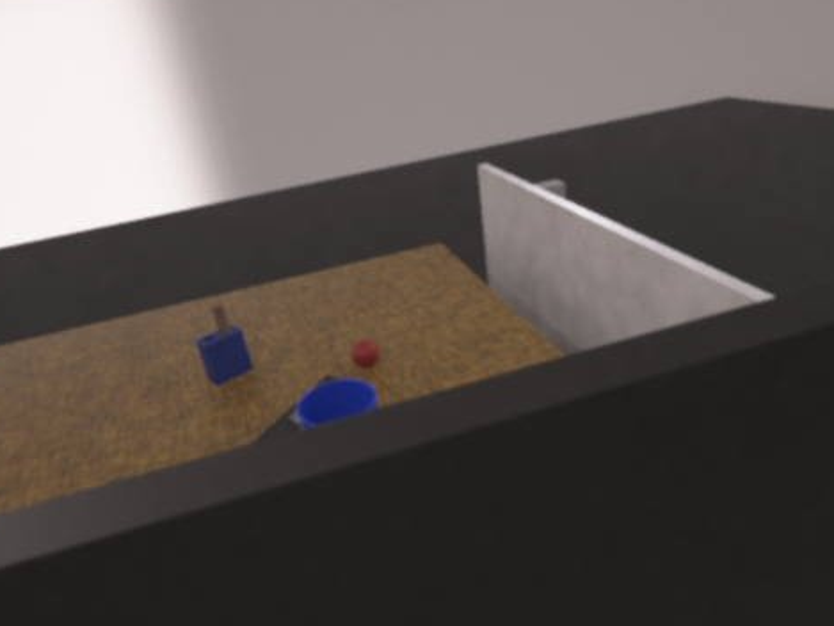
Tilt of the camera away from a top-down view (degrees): 64
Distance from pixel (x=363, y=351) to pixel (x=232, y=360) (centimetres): 21.1
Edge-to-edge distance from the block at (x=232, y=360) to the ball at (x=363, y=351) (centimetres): 16.8
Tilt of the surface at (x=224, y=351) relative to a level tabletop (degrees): 90
